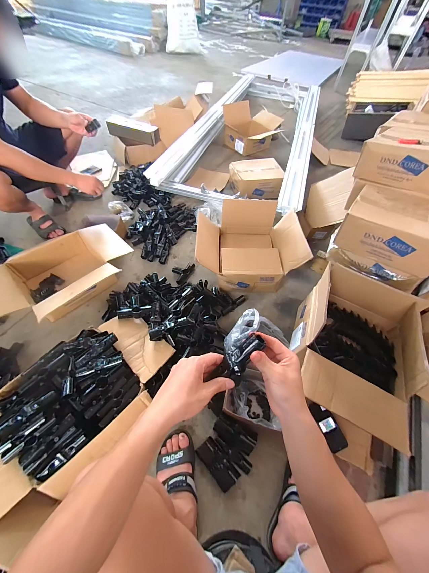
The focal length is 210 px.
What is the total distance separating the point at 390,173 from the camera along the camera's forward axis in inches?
34.38

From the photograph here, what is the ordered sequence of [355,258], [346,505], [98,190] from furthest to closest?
1. [98,190]
2. [355,258]
3. [346,505]

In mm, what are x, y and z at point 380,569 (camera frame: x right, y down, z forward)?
(219, 374, 283)

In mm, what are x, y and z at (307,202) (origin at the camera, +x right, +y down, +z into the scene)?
(588, -530, 1358)

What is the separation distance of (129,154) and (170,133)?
0.375 metres

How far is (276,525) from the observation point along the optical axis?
564mm

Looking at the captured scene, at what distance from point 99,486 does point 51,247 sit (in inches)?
39.92

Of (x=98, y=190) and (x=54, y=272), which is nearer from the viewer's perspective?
(x=54, y=272)

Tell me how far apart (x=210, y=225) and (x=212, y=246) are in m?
0.128

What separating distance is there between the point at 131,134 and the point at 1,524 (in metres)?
1.958

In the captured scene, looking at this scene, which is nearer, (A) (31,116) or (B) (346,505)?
(B) (346,505)

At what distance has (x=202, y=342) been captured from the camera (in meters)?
0.743

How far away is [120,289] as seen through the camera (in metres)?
1.013

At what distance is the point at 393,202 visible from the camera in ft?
2.694

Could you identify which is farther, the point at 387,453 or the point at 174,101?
the point at 174,101

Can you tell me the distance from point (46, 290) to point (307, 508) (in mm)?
1116

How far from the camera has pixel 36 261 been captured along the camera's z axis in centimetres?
92.9

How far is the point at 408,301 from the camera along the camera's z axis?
686 mm

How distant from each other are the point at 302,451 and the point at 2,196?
1.365 metres

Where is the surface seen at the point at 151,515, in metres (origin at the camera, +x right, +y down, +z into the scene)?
(-0.092, 0.334, 0.313)

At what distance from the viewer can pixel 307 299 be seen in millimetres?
833

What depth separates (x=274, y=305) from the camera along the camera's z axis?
101.1cm

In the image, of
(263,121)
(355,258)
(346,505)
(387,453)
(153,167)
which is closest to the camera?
(346,505)
